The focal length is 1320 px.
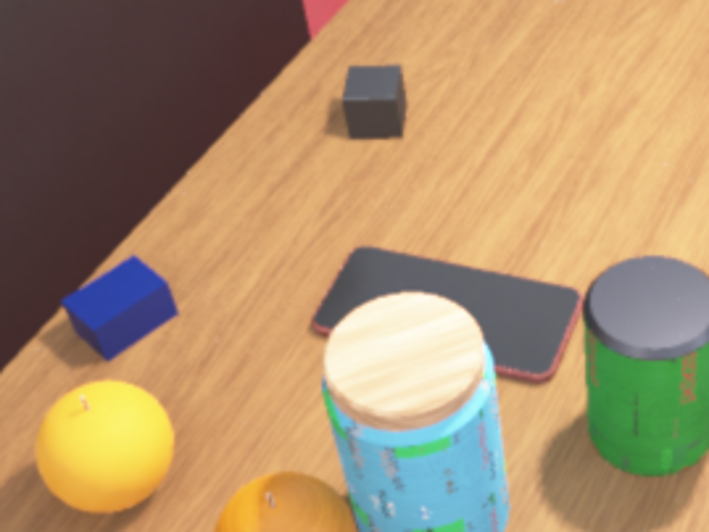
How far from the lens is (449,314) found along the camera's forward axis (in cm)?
64.3

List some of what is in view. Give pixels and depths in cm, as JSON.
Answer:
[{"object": "block", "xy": [375, 101], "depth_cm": 94.0}, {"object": "can", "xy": [652, 364], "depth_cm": 65.2}]

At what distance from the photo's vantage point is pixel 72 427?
28.79 inches

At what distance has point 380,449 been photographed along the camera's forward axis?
0.622 meters

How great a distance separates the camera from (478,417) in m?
0.627

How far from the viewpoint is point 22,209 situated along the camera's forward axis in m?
1.068

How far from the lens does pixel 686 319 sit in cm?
65.8

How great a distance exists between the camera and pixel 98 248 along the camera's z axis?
45.74 inches

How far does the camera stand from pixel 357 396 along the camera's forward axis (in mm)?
616
